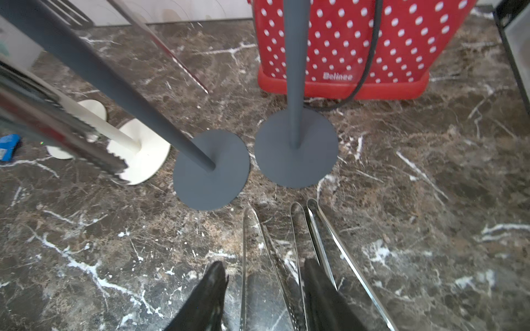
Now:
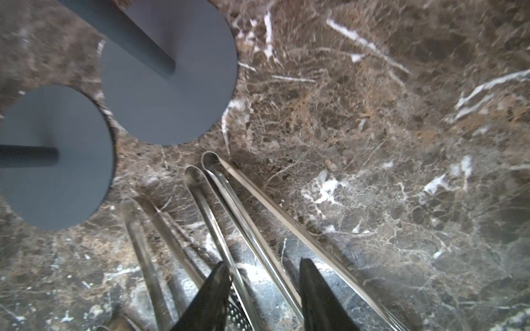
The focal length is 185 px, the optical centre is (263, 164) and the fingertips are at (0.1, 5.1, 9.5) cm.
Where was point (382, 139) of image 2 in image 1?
[425, 234]
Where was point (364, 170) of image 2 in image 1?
[410, 250]
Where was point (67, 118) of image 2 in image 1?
[228, 150]
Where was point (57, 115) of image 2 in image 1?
[223, 146]
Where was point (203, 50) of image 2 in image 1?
[318, 143]
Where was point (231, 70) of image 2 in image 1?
[332, 158]
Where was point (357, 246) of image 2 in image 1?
[397, 306]
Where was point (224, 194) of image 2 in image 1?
[313, 227]
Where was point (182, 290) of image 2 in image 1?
[257, 285]
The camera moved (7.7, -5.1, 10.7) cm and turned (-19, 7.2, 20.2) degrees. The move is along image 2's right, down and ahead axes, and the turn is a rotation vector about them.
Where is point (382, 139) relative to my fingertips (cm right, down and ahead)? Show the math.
Same point in image 1: (425, 234)
Lens distortion: small, but non-square pixels can throw off triangulation
Estimated depth ≈ 16.4 cm
Right of the camera ≈ 10.5 cm
Down from the camera ≈ -2.0 cm
From the fingertips = (right, down, depth) - fingertips = (10.5, -2.0, 16.4) - (0.1, 5.1, 9.5) = (10.4, -7.1, 6.9) cm
Would closing now pinch that exact spot? no
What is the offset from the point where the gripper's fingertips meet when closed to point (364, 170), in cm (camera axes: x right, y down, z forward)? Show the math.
Same point in image 1: (410, 250)
Lens distortion: small, but non-square pixels can throw off triangulation
Estimated depth ≈ 16.5 cm
Right of the camera = (x - centre x) * depth / focal length = (364 - 263) * 16.5 / 185 = 9.0 cm
Down from the camera = (y - centre y) * depth / focal length = (170 - 164) * 16.5 / 185 = 0.5 cm
From the fingertips = (right, down, depth) - fingertips = (9.0, 0.5, 16.5) - (0.1, 5.1, 9.5) = (8.9, -4.6, 7.0) cm
Would closing now pinch that exact spot? no
